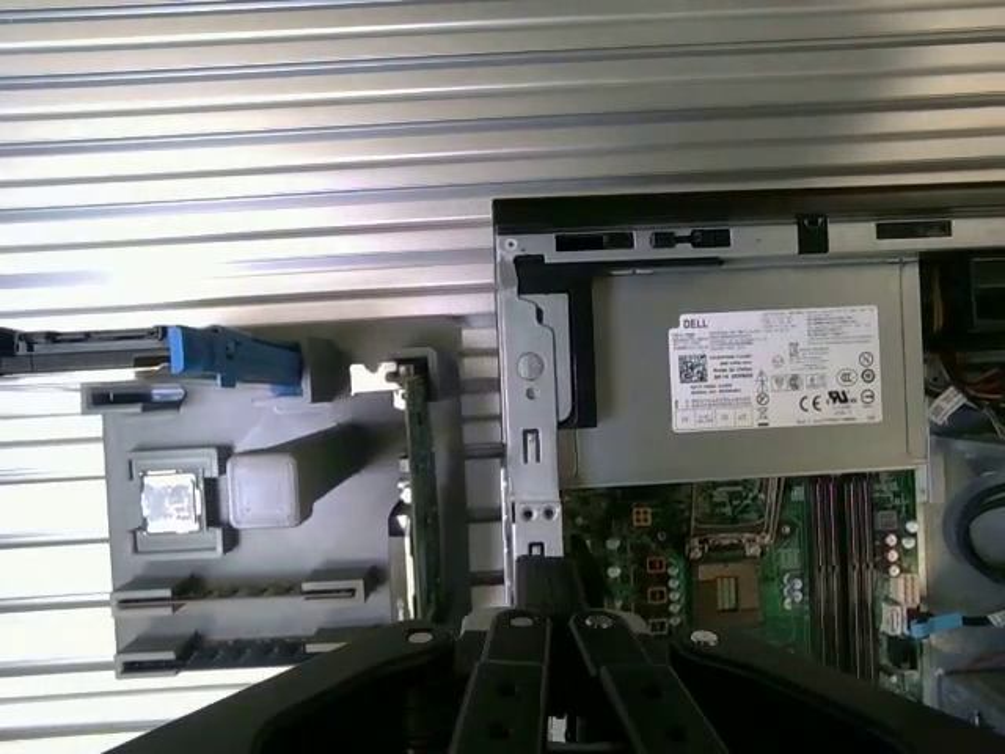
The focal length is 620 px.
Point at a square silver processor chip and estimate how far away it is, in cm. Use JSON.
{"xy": [168, 495], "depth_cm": 35.8}
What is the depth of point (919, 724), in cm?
8.1
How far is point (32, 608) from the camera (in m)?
0.378
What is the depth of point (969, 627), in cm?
38.6
